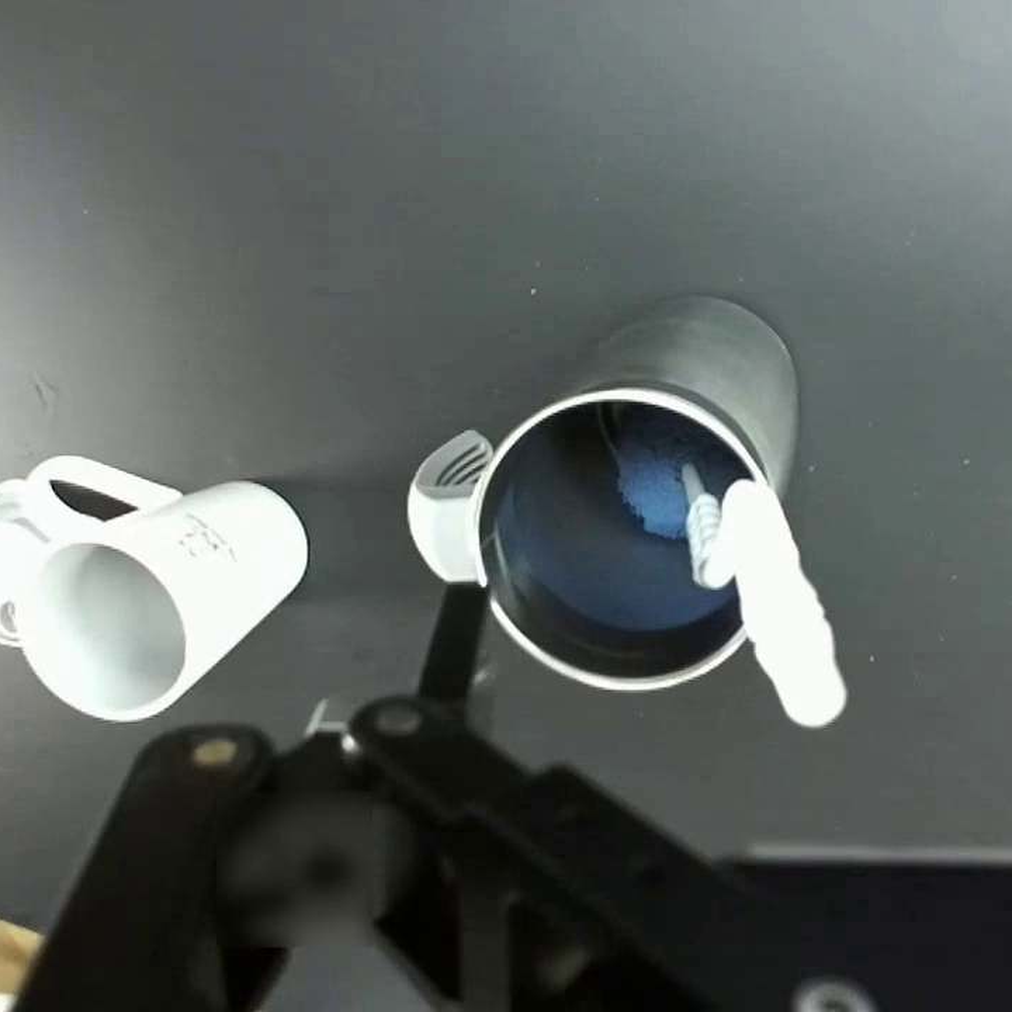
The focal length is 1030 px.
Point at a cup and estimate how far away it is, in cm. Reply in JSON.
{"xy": [117, 634], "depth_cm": 49.1}
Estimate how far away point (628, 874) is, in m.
0.085
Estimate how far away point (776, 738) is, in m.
0.532
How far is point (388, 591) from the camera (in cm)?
55.3
